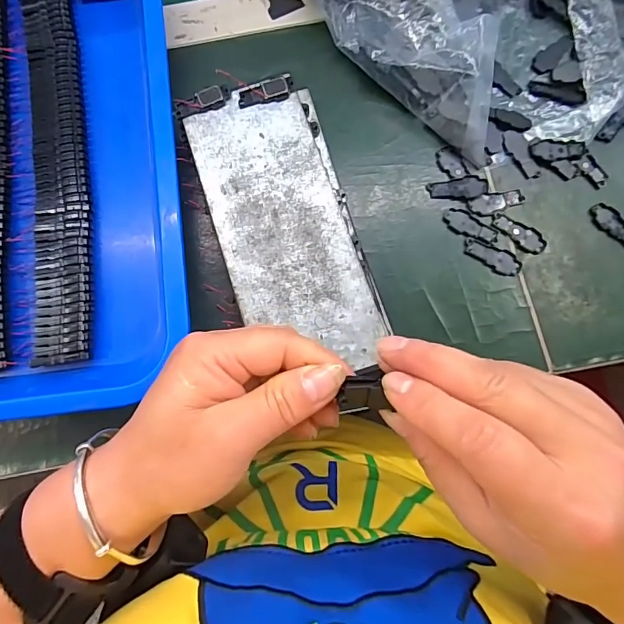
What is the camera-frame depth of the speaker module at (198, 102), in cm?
29.3
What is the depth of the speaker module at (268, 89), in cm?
29.3
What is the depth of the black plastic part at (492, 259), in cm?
30.4
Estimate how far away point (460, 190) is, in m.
0.310
